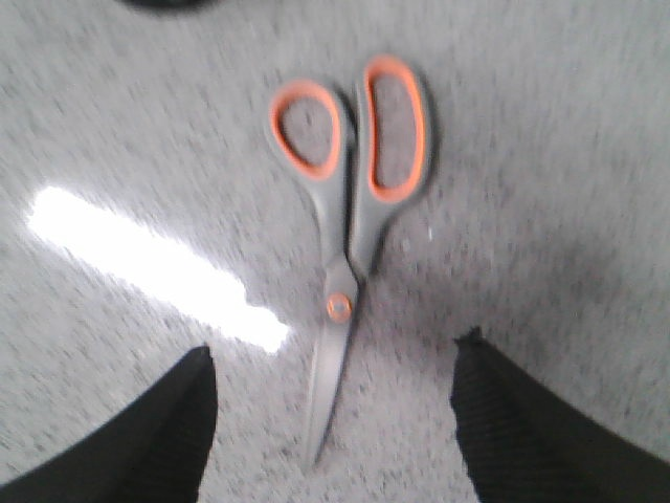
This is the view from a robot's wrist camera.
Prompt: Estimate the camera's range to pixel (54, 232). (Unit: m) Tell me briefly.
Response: 0.235m or so.

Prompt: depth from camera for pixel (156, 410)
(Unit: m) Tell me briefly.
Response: About 0.086m from the camera.

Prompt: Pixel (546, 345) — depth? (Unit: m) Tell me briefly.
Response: 0.238m or so.

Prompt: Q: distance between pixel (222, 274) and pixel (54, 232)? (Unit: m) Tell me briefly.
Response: That's roughly 0.078m.

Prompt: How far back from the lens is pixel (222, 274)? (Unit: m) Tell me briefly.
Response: 0.236m or so.

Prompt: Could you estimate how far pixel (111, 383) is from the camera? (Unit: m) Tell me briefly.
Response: Estimated at 0.236m.

